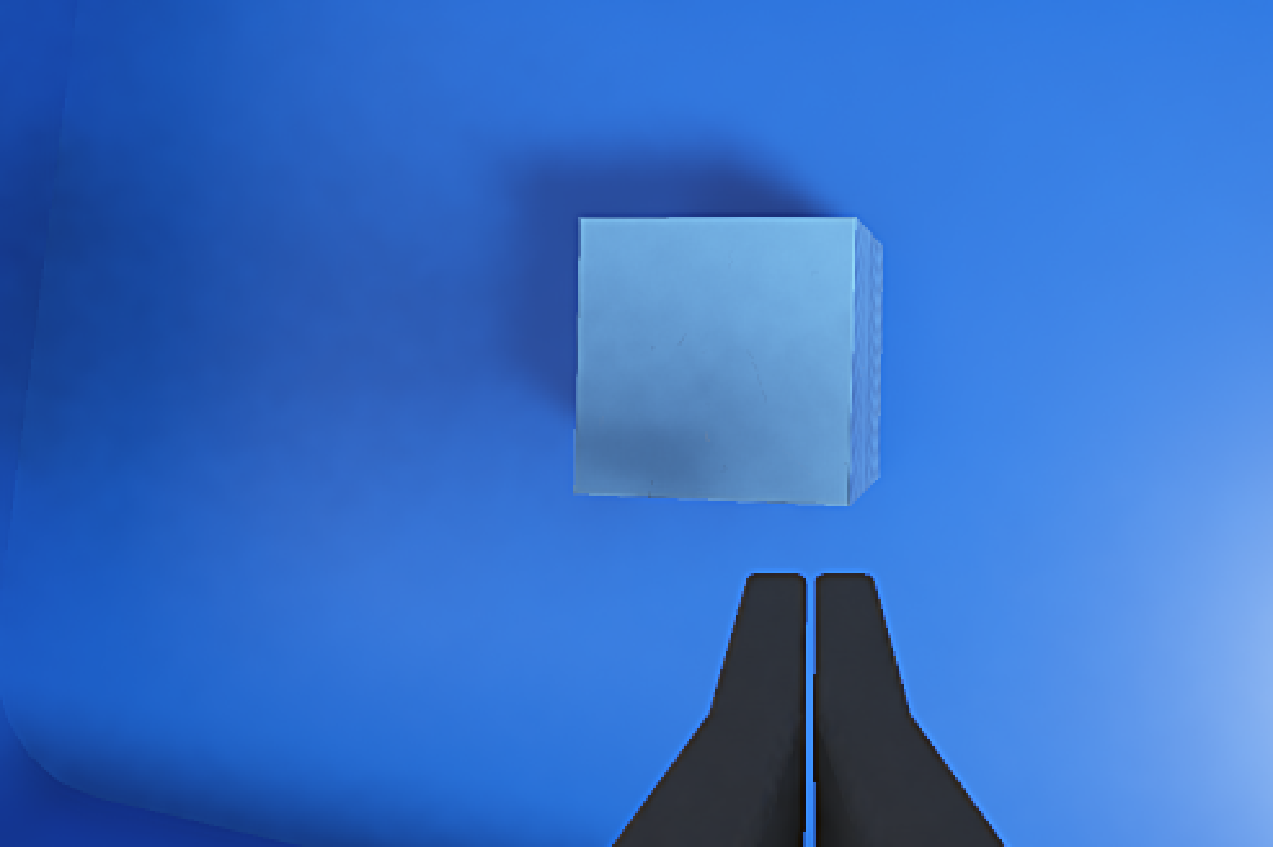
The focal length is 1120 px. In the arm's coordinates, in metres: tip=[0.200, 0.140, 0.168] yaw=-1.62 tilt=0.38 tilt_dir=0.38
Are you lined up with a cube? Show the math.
Cube: pixel (729, 360)
Going straight down, the gripper lands at: (884, 533)
Gap right in the image ≈ -0.019 m
Gap up in the image ≈ 0.030 m
Image right, in the arm's axes = (cos(yaw), sin(yaw)) = (cos(-1.62), sin(-1.62)) = (-0.049, -0.999)
Image up, in the arm's axes = (-sin(yaw), cos(yaw)) = (0.999, -0.049)
Move = gap right × image right + gap up × image up = -0.019 × (-0.049, -0.999) + 0.030 × (0.999, -0.049) = (0.031, 0.018) m
New position = tip + move = (0.200, 0.140) + (0.031, 0.018) = (0.231, 0.158) m
Distance to move = √(0.031² + 0.018²) = 0.036 m
Lined up (within 0.02 m)? 0.036 ≥ 0.02, so no
